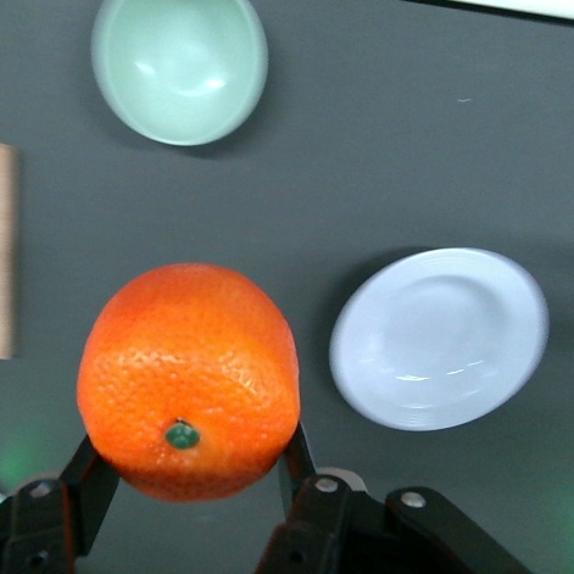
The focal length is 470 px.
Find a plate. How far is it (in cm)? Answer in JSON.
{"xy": [439, 336], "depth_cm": 52.0}
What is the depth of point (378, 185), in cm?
47.3
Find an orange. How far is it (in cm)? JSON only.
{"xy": [190, 394], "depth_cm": 12.1}
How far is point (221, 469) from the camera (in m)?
0.129
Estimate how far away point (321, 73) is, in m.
0.435
